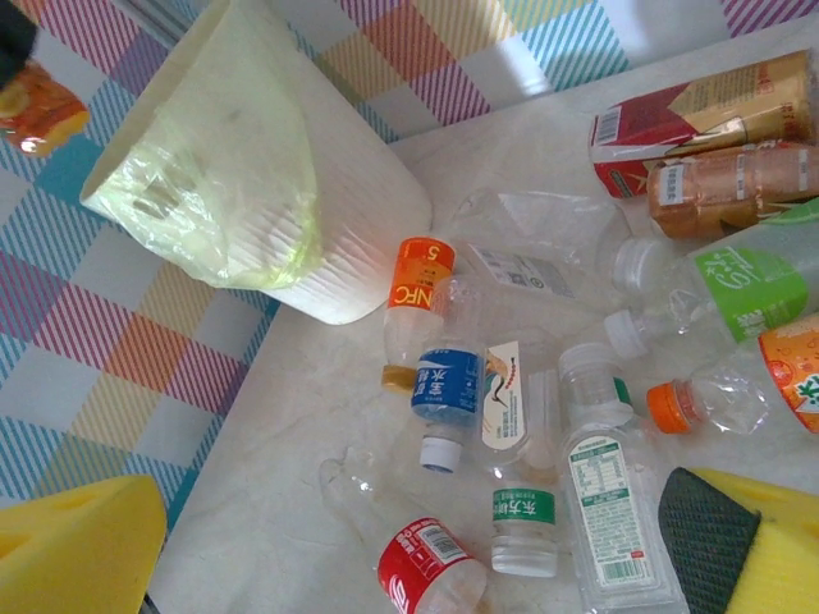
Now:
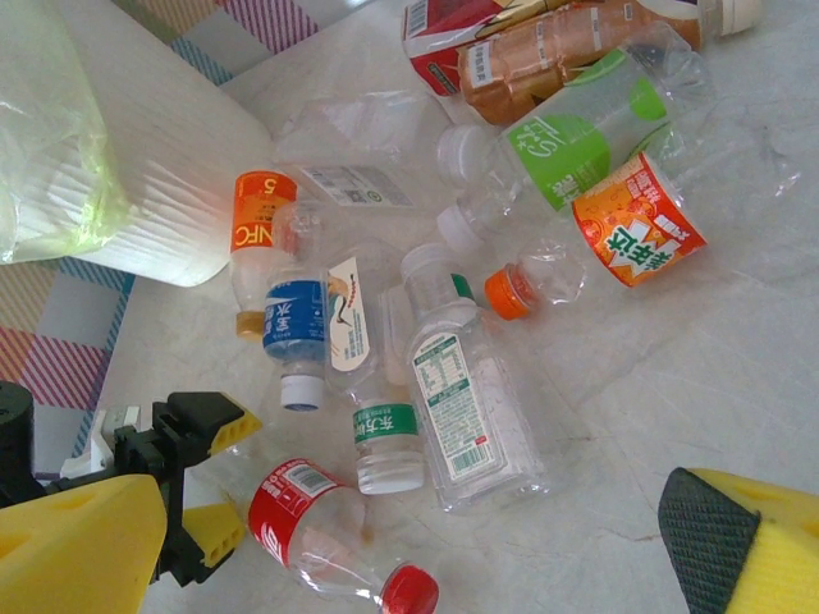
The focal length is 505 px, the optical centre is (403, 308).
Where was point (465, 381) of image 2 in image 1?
[624, 491]
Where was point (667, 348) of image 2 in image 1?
out of view
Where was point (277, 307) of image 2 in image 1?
[432, 371]
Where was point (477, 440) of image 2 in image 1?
[633, 554]
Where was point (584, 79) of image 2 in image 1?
[787, 220]
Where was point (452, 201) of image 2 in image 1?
[620, 305]
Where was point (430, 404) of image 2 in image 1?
[584, 504]
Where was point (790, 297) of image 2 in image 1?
out of view
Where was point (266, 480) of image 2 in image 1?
[401, 533]
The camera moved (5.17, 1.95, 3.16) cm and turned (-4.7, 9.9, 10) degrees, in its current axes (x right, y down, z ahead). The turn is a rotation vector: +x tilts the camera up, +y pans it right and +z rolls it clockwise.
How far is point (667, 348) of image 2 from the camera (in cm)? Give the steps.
In image 1: out of view, so can't triangulate
Depth by eye: about 26.1 cm
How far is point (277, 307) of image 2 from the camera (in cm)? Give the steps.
In image 1: (432, 371)
Lens distortion: small
Without the rotation = (432, 371) rotated by (4.7, -9.9, -10) degrees = (352, 331)
Disparity in x = 352 - 277 = 75 px
Pixels from centre = 352 - 403 = -51 px
Depth = (focal length * move right - pixels from centre * move ahead) / disparity = (505 * 5.17 - (-51) * 3.16) / 75 = (2610.85 - (-161.16)) / 75 = 2772.01 / 75 = 37.0 cm
